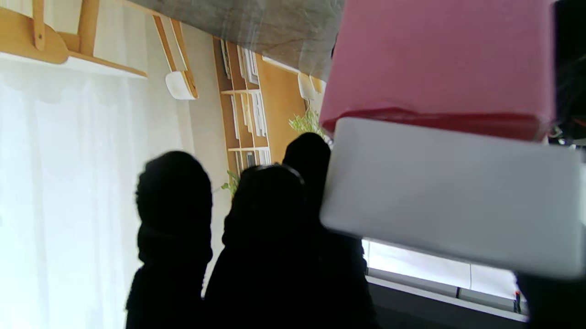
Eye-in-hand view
Depth reading at the white handle strip @ (451,196)? Roughly is fine. Don't use digits.
seventy millimetres
Calculate the distance from the white handle strip @ (451,196) to the spot at pixel (232,183). Roughly is fine. Don't use digits.
four hundred fourteen millimetres
Distance of the spot at pixel (332,192) from the lens? Roughly is fine. Don't use digits.
eighty-two millimetres
The spot at pixel (415,64) and the spot at pixel (69,123): which one is nearer to the camera?
the spot at pixel (415,64)
